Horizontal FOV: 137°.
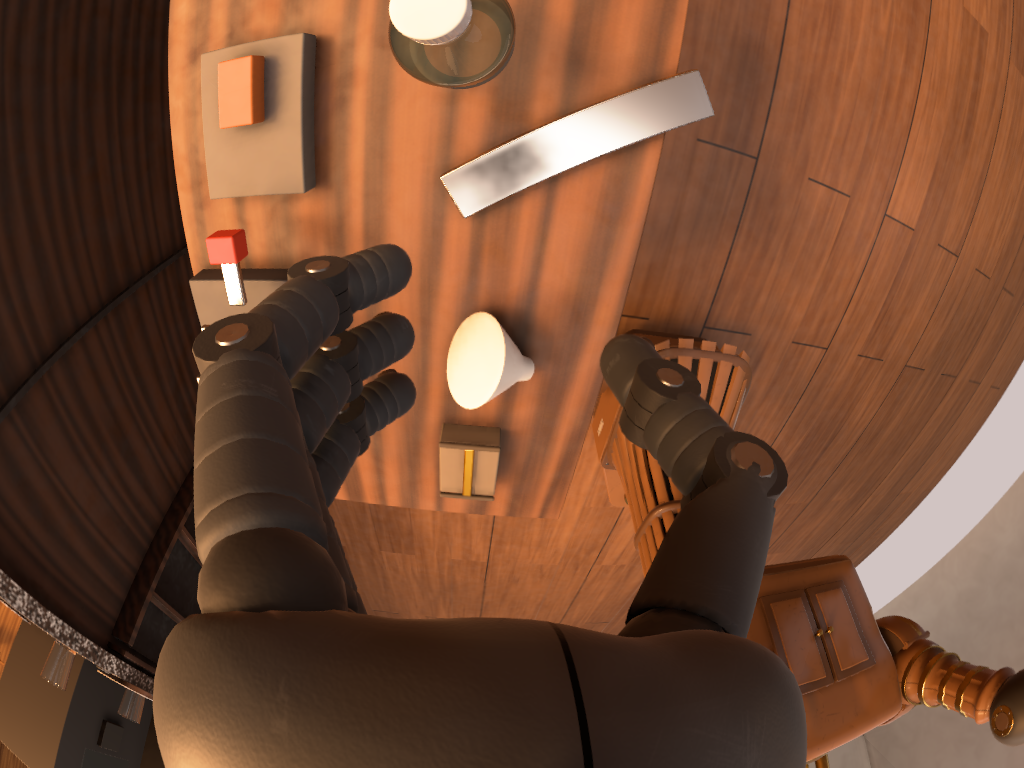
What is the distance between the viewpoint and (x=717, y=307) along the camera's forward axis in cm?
113.9

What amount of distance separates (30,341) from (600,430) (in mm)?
1410

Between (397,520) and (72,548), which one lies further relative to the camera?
(397,520)

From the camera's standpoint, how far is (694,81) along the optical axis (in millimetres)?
223

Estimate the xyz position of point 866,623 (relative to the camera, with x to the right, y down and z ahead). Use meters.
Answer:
(0.570, 0.385, 0.443)

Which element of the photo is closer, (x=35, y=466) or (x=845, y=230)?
(x=35, y=466)

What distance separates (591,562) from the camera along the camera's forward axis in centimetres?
202.0

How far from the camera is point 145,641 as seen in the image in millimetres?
701

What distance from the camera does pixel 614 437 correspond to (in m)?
1.087

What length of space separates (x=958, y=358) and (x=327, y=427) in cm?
242.2

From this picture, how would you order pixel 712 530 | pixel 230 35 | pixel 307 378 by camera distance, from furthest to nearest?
pixel 230 35, pixel 307 378, pixel 712 530

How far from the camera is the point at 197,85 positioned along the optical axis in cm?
21.4

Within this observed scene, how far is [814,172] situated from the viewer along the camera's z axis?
86.4 centimetres

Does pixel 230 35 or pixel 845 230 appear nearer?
pixel 230 35

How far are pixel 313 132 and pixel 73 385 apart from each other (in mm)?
869

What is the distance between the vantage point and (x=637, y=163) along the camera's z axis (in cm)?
27.4

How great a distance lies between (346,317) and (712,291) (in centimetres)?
120.2

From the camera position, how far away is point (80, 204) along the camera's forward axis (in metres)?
0.505

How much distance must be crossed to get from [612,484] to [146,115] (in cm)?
163.6

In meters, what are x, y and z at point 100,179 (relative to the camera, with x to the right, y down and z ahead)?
(-0.892, -0.443, 0.542)

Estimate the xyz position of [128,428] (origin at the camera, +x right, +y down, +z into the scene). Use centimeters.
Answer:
(-95.5, 11.1, 76.1)

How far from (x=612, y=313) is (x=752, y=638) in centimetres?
48.3

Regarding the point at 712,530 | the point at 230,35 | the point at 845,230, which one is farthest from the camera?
the point at 845,230
